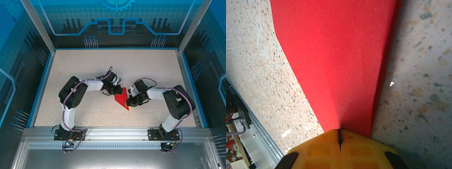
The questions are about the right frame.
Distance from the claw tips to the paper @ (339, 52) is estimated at 5.6 centimeters.
